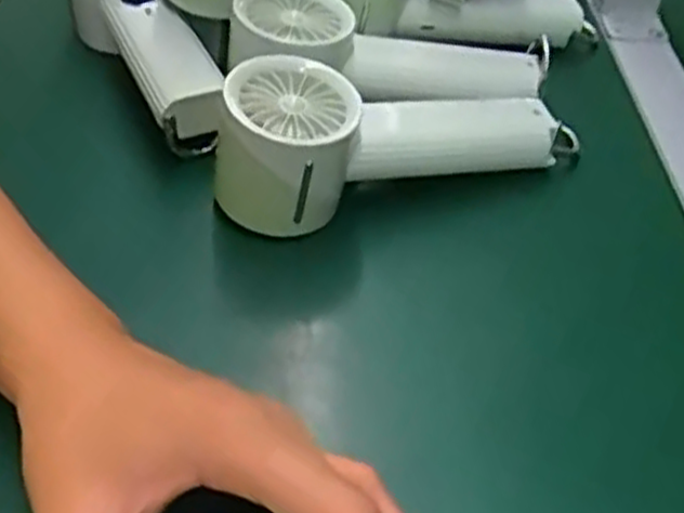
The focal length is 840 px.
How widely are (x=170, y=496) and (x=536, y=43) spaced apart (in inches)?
13.79

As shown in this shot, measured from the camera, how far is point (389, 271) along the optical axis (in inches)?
16.94

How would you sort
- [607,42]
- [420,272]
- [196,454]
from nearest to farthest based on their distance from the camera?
[196,454], [420,272], [607,42]

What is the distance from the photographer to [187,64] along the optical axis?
0.443m

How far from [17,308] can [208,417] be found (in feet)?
0.319

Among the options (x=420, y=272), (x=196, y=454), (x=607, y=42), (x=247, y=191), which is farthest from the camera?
(x=607, y=42)

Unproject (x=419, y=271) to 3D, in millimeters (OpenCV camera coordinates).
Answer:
(40, 8, 432)

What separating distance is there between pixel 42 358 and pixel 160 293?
181 millimetres

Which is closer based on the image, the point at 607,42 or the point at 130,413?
the point at 130,413

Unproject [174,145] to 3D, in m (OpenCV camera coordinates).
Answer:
(-0.087, -0.058, 0.439)

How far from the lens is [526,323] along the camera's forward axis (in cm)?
44.5

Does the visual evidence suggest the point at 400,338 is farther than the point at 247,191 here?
Yes

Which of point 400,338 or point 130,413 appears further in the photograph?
point 400,338

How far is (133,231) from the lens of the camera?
18.76 inches

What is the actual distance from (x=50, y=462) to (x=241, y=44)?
10.01 inches

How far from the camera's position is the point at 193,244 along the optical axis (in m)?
0.446

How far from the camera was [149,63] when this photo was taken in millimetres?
440

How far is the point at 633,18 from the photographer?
0.563 m

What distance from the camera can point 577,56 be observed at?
0.554m

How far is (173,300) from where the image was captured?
1.519ft

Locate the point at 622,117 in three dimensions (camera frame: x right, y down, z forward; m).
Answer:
(0.168, -0.083, 0.501)

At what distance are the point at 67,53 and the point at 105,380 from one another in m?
0.349
